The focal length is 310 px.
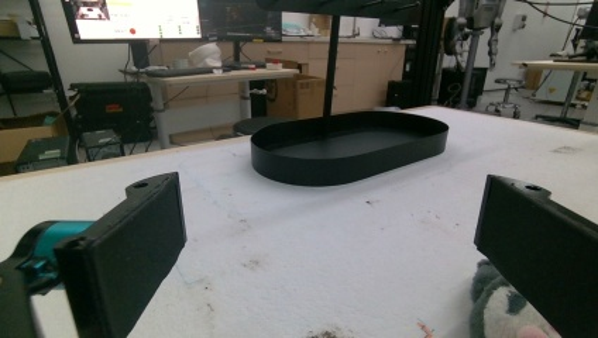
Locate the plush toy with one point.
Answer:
(499, 309)

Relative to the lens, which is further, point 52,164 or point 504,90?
point 504,90

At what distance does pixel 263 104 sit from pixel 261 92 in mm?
487

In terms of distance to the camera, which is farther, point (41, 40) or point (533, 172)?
point (41, 40)

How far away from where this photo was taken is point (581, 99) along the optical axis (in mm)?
3418

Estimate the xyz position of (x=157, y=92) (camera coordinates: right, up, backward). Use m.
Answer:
(-0.754, 0.410, -1.619)

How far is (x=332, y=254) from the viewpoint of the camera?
0.691 feet

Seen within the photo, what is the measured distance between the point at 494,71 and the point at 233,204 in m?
4.631

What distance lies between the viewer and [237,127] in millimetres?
1290

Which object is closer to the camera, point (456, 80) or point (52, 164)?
point (52, 164)

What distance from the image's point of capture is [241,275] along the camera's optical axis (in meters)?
0.190

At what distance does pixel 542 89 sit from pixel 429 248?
473.1cm

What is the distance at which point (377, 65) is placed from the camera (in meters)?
3.147

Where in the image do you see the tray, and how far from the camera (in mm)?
(339, 169), 308 mm

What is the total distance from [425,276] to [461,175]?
192mm

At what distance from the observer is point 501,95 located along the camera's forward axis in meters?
3.848

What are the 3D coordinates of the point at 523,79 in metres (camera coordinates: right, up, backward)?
(2.791, 1.116, -3.769)

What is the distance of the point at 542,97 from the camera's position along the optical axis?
12.453ft

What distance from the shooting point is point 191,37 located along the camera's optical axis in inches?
63.81
